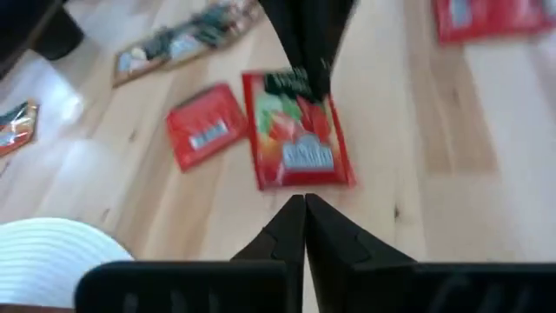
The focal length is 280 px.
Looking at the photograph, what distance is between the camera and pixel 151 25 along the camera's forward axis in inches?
14.27

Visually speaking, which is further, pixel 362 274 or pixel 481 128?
pixel 481 128

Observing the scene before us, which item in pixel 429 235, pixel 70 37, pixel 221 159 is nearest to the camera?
pixel 429 235

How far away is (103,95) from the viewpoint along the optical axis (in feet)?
1.015

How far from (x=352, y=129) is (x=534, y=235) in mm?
111

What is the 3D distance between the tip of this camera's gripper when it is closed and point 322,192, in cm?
7.0

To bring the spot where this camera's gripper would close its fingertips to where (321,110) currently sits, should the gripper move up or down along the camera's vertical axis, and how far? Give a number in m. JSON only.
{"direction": "up", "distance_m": 0.045}

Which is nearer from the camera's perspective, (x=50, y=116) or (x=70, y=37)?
(x=50, y=116)

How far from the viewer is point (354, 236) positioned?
0.070 metres

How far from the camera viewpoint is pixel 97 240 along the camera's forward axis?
204 mm

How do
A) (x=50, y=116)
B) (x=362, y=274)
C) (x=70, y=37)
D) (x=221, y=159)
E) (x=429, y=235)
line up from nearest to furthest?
(x=362, y=274), (x=429, y=235), (x=221, y=159), (x=50, y=116), (x=70, y=37)

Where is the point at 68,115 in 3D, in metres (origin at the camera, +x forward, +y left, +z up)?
(0.309, 0.235, 0.049)

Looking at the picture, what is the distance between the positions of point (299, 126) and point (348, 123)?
0.226 feet

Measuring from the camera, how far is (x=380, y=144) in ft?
0.601

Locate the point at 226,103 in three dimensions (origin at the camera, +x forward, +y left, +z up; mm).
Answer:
(239, 46, 47)

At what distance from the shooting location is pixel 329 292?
2.84 inches

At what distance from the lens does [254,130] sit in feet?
0.459

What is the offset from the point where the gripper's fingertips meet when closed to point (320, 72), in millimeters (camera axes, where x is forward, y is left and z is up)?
(41, -11, 65)

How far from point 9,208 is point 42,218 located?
0.178ft

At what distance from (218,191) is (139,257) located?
0.068m

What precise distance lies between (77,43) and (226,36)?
0.253 metres

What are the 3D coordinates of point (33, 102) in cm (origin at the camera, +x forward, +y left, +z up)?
(34.3, 30.4, 7.0)

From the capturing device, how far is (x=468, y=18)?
0.212m

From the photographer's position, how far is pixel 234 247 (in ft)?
0.572

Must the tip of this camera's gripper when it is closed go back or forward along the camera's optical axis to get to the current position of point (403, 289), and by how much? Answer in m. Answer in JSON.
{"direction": "back", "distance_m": 0.072}

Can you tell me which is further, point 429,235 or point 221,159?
point 221,159
